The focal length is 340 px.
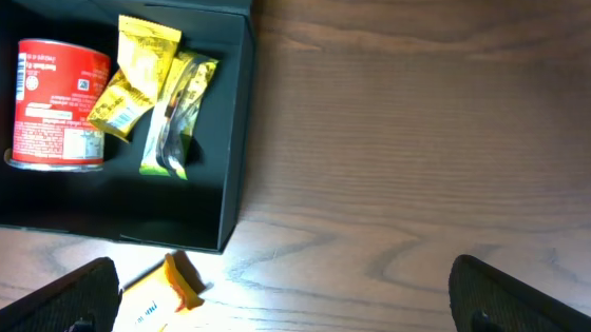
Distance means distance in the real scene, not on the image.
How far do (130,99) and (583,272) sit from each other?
46.2cm

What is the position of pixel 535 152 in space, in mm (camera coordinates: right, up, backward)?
(233, 14, -342)

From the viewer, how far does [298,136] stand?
1.086 ft

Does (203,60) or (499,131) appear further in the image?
(499,131)

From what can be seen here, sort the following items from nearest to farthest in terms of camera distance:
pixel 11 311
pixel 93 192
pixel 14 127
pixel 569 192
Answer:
pixel 11 311
pixel 14 127
pixel 93 192
pixel 569 192

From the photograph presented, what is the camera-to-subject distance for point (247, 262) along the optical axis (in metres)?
0.34

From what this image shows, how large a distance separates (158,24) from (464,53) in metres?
0.28

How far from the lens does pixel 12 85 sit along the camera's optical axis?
0.26 metres

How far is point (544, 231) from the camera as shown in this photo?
34.9cm

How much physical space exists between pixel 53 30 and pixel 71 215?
0.570 feet

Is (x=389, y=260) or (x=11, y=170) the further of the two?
(x=389, y=260)

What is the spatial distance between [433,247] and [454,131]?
0.379 feet

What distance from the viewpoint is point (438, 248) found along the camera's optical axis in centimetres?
34.6

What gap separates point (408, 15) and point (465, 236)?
222 millimetres

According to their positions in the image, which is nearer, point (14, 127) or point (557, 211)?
point (14, 127)

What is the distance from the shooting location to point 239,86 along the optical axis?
10.17 inches

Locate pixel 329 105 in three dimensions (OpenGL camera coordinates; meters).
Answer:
(0.033, 0.058, -0.330)

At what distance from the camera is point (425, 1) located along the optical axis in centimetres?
32.5

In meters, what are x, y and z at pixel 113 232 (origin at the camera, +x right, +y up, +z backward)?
(-0.145, -0.053, -0.266)

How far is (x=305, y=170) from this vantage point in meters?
0.33

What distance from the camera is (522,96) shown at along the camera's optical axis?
33.7 centimetres

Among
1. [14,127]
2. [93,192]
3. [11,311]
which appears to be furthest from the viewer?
[93,192]

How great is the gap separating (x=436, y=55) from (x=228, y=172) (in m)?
0.23
